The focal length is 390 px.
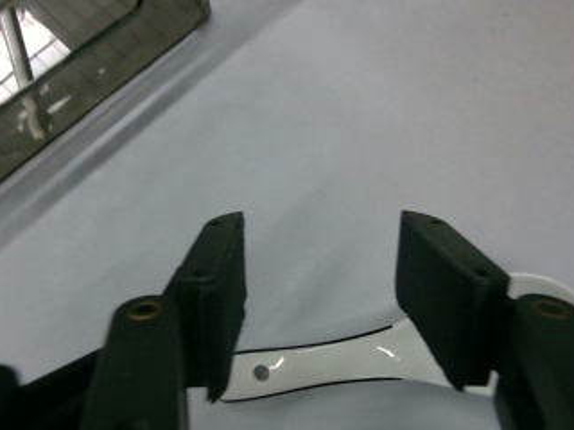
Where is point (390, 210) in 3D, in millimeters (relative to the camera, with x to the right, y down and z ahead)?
(44, -2, 165)

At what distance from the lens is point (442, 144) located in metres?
0.17

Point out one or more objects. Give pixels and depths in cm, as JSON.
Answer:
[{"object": "handle", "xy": [332, 357], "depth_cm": 14.2}]

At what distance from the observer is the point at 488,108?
179mm

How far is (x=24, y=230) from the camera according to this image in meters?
0.17

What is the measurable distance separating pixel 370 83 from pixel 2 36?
0.608ft

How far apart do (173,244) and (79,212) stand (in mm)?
44

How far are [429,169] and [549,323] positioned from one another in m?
0.12

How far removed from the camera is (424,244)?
86 mm

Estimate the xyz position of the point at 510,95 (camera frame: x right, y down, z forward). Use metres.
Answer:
(0.105, -0.056, 0.181)

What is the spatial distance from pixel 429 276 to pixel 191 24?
0.17 metres

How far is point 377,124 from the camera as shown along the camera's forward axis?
0.585ft

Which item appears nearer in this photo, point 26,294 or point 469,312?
point 469,312

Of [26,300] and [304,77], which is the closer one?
[26,300]

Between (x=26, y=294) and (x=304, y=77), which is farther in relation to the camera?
(x=304, y=77)

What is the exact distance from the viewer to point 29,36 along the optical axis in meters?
0.20

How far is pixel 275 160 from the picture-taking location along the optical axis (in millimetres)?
174

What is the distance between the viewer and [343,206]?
0.17m
